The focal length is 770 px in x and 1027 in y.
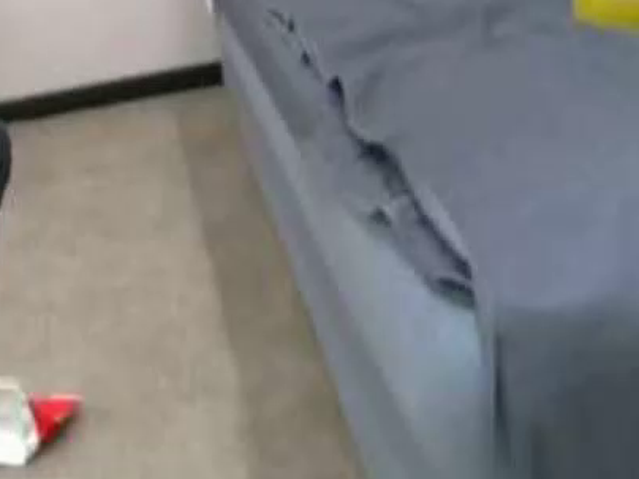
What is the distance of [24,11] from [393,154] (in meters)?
1.39

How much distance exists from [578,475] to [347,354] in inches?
15.30

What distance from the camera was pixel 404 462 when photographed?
0.73 m

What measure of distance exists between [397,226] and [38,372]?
2.227 feet

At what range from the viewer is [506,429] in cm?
51.1

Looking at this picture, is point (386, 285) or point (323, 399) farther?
point (323, 399)

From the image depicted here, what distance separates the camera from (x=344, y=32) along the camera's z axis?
1006 mm

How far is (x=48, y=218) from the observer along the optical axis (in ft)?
4.74

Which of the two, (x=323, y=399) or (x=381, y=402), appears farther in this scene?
(x=323, y=399)

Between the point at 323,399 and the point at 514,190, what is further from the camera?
the point at 323,399

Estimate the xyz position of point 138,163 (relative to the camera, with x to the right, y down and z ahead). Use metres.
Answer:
(-0.392, -0.124, 1.628)

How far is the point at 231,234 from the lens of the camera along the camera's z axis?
1363 millimetres

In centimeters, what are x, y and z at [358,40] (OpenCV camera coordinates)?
(4.8, -19.3, 97.7)

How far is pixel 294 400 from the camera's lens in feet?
3.33

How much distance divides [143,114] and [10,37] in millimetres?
356

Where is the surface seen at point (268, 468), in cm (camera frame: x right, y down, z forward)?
(-6.3, 20.2, 92.5)

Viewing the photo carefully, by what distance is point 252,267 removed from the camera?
1275 millimetres

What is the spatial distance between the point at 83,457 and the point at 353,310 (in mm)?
434

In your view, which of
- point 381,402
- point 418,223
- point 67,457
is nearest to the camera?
point 418,223

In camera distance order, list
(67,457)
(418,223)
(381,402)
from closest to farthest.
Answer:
1. (418,223)
2. (381,402)
3. (67,457)

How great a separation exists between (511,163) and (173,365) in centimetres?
57.8

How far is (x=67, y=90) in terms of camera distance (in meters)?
1.87

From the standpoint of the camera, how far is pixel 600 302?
0.53 metres
